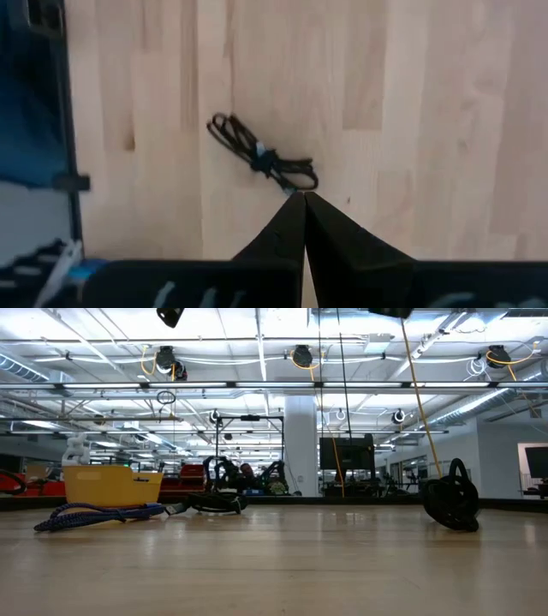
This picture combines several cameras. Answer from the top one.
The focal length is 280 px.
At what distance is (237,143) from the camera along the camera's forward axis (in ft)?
1.162

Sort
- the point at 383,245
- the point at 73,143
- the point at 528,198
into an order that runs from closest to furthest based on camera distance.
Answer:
the point at 383,245 → the point at 528,198 → the point at 73,143

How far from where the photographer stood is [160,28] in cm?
35.3

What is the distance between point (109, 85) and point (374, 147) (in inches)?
14.14

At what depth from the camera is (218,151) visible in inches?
14.44

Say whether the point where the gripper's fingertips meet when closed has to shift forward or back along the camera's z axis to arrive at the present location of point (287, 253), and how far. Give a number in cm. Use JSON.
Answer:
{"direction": "back", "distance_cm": 4.9}

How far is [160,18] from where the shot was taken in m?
0.351

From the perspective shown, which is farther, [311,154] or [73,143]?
[73,143]

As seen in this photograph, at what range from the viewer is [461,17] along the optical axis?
31.6 centimetres

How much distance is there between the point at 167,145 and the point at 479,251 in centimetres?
43.0

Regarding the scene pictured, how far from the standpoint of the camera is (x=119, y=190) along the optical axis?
0.390 m

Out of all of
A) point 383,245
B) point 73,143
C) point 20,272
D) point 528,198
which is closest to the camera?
point 383,245

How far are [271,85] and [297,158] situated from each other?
0.099m

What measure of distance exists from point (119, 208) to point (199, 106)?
0.621 feet

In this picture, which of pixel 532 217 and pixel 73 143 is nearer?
pixel 532 217

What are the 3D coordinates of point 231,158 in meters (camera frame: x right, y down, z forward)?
(-0.057, 0.005, 0.366)

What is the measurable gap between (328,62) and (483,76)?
0.599 ft

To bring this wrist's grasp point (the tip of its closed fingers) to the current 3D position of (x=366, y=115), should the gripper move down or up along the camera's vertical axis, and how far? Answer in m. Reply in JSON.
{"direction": "up", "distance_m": 0.067}

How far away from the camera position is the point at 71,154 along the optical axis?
39.0 centimetres

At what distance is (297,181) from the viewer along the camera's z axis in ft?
1.184

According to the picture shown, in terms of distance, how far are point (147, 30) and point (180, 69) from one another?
66mm

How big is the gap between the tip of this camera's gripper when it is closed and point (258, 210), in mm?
271

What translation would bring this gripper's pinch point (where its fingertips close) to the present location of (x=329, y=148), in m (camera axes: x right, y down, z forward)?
(0.058, -0.027, 0.242)

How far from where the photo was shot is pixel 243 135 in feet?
1.151

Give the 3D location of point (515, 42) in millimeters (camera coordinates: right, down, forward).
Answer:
(275, -129, 313)

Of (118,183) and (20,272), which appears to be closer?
(118,183)

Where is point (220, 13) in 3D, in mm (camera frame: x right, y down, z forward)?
(-68, -177, 343)
